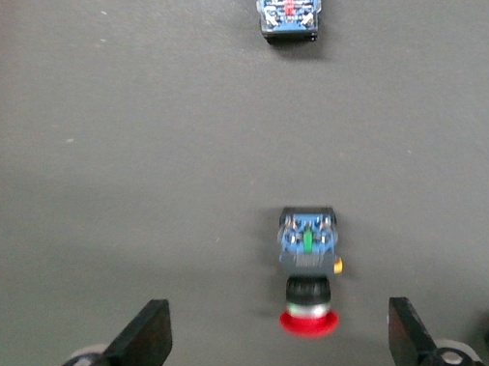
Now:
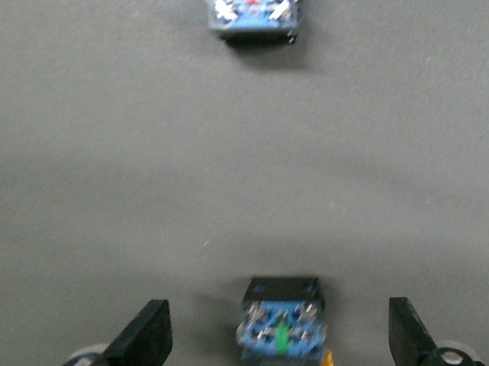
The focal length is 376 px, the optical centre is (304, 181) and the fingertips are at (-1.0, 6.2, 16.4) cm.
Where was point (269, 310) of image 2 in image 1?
[298, 221]
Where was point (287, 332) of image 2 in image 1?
[311, 236]
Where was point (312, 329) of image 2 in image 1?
[329, 234]
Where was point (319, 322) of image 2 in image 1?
[333, 231]
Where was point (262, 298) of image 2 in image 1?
[293, 212]
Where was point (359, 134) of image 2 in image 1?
[361, 104]
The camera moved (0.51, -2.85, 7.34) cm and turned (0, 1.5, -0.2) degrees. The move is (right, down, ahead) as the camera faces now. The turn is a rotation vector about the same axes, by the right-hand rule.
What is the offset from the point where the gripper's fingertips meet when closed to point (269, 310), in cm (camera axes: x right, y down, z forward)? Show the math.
Same point in image 1: (298, 221)
Lens distortion: small
Without the rotation = (298, 221) rotated by (0, -1.5, 0.2) degrees = (288, 221)
Shift in y = 221 - 310 = -89 px
Pixels from centre = 221 - 181 = 40 px
Depth = (focal length * move down - pixels from centre * move ahead) / shift = (376 * (-2.85) - 40 * 7.34) / (-89) = (-1071.6 - 293.6) / (-89) = -1365.2 / (-89) = 15.3 cm
Right of the camera = (x - centre x) * depth / focal length = (269 - 304) * 15.3 / 376 = -1.4 cm
Down from the camera = (y - centre y) * depth / focal length = (310 - 181) * 15.3 / 376 = 5.2 cm
From the fingertips = (right, down, depth) - fingertips = (-1.4, 5.2, 15.3) - (-1.0, 6.2, 16.4) = (-0.4, -1.0, -1.1) cm
Between the fingers? maybe
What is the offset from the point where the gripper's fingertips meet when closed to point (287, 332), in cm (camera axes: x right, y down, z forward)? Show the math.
Same point in image 1: (311, 236)
Lens distortion: small
Without the rotation = (311, 236) rotated by (0, -1.5, 0.2) degrees = (301, 236)
Shift in y = 236 - 332 = -96 px
Pixels from centre = 236 - 181 = 55 px
Depth = (focal length * move down - pixels from centre * move ahead) / shift = (376 * (-2.85) - 55 * 7.34) / (-96) = (-1071.6 - 403.7) / (-96) = -1475.3 / (-96) = 15.4 cm
Right of the camera = (x - centre x) * depth / focal length = (287 - 304) * 15.4 / 376 = -0.7 cm
Down from the camera = (y - centre y) * depth / focal length = (332 - 181) * 15.4 / 376 = 6.2 cm
From the fingertips = (right, down, depth) - fingertips = (-0.7, 6.2, 15.4) - (-1.0, 6.2, 16.4) = (0.3, 0.0, -1.0) cm
Between the fingers? yes
